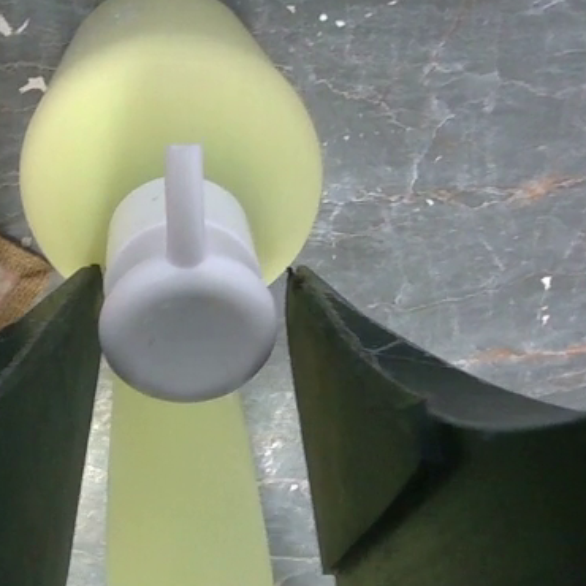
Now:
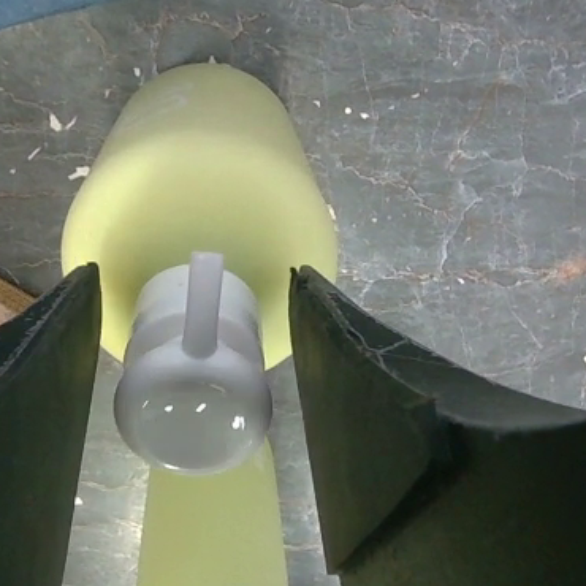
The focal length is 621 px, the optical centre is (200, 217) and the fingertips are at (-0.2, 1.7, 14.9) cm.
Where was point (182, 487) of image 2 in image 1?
[154, 418]
